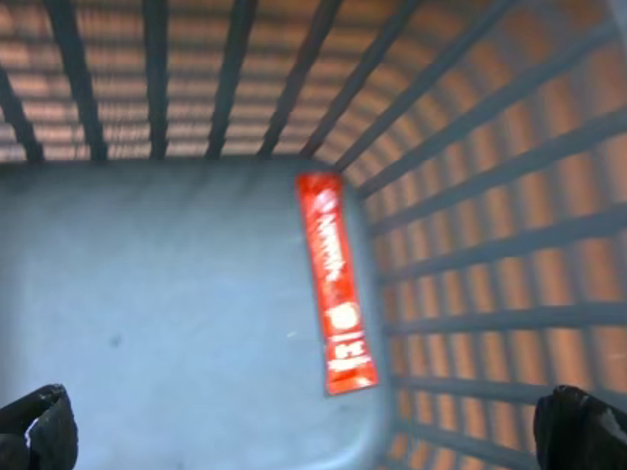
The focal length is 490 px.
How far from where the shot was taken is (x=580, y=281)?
211 millimetres

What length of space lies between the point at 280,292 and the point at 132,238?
0.109m

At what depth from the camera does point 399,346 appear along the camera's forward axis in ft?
1.131

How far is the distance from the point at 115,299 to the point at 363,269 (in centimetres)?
17.4

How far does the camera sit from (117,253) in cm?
32.5

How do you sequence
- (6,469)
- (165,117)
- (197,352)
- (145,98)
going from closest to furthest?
(6,469), (145,98), (165,117), (197,352)

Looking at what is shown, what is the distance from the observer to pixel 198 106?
11.68 inches

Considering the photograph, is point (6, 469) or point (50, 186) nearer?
point (6, 469)

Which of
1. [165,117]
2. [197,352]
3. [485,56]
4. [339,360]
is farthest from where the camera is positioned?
[339,360]

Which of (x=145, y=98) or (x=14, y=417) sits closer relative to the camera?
(x=14, y=417)

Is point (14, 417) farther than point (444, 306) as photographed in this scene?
No

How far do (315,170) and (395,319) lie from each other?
0.127 m

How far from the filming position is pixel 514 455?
253 mm

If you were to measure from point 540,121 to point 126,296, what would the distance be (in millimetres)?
264

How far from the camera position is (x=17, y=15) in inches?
8.05

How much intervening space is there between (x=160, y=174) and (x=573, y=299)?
268 mm

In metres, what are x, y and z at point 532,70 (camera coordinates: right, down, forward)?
(0.097, -0.073, 0.218)

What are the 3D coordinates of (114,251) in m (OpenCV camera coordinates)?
(-0.132, 0.011, 0.324)

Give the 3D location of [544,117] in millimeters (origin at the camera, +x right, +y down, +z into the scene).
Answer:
(103, -53, 219)

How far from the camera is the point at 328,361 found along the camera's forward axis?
0.350 m

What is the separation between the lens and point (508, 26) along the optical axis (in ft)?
0.715

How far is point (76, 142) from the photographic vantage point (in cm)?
31.4

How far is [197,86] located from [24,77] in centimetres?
8.6
